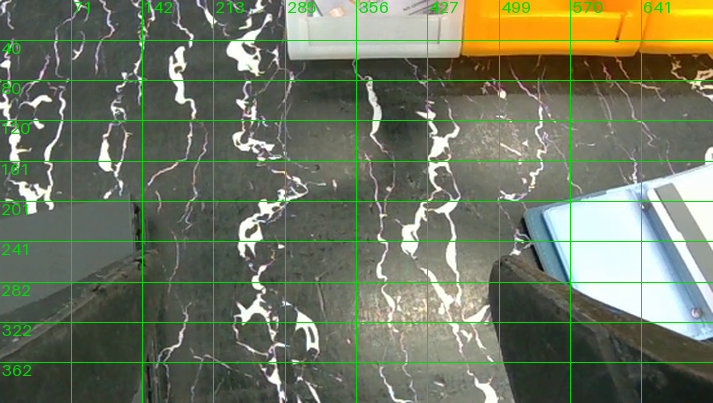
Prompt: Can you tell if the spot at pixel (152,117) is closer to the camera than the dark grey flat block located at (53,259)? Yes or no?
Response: no

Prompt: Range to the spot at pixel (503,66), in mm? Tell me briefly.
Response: 418 mm, roughly.

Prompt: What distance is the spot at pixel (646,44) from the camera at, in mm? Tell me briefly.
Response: About 386 mm from the camera.

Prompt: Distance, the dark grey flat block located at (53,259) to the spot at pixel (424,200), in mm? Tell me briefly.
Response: ~242 mm

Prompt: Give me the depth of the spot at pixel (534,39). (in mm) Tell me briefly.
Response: Looks like 386 mm.

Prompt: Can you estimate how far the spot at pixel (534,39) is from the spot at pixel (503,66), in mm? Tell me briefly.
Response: Roughly 36 mm in a straight line.

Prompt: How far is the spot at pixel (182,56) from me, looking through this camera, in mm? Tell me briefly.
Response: I'd say 428 mm.

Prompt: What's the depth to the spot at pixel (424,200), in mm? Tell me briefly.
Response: 379 mm, roughly.

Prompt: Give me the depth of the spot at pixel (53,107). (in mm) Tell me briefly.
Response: Close to 412 mm.

